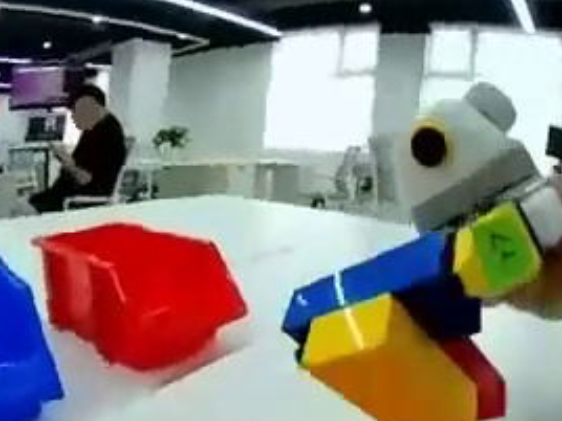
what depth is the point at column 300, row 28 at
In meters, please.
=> I'd estimate 5.547 m.
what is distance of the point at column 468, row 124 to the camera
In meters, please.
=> 0.226 m, roughly.
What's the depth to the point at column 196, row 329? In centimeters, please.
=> 32.3 cm, roughly.
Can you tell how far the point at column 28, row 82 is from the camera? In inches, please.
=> About 108.6 in from the camera.
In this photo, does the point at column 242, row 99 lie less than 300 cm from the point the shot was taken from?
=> Nope
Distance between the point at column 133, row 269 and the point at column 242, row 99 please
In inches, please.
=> Around 220.3 in, point to point.
